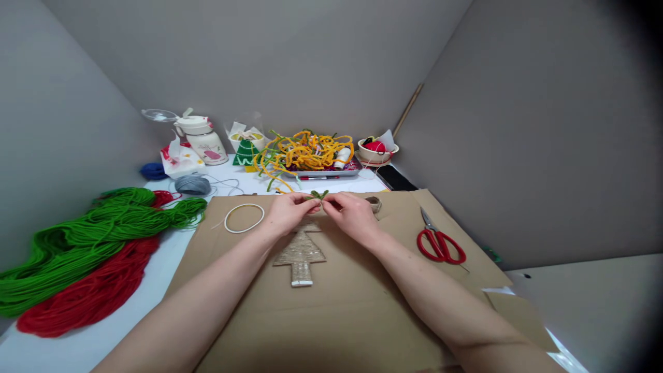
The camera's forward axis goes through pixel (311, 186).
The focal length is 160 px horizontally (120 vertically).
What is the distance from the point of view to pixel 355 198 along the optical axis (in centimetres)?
27.3

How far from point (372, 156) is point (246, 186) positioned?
41.4cm

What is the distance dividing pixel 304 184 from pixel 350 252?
26.4 centimetres

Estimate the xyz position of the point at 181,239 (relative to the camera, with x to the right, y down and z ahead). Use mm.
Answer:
(-267, 145, 331)

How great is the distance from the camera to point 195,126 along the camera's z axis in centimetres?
42.9

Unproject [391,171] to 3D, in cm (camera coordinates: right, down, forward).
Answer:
(30.0, -7.8, 60.7)

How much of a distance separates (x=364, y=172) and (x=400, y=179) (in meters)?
0.135

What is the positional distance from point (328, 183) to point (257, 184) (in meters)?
0.213

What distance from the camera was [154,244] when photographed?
12.28 inches

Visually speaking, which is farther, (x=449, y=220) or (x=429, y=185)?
(x=429, y=185)

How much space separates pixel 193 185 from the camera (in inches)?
15.15

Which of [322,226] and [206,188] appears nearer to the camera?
[322,226]

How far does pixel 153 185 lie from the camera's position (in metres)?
0.457

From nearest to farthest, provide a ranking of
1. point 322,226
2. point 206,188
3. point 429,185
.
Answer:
point 322,226
point 206,188
point 429,185

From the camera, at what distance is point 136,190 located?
0.344m

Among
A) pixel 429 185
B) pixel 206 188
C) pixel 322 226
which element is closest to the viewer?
pixel 322 226

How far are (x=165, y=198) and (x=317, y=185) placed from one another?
1.285ft

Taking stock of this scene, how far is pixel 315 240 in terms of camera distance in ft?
1.070

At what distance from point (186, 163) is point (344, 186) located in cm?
45.8

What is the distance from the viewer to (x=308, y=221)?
0.359 meters

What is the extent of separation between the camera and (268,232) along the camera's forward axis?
24.8cm

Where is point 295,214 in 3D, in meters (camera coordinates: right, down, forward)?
(-0.027, 0.061, 0.269)
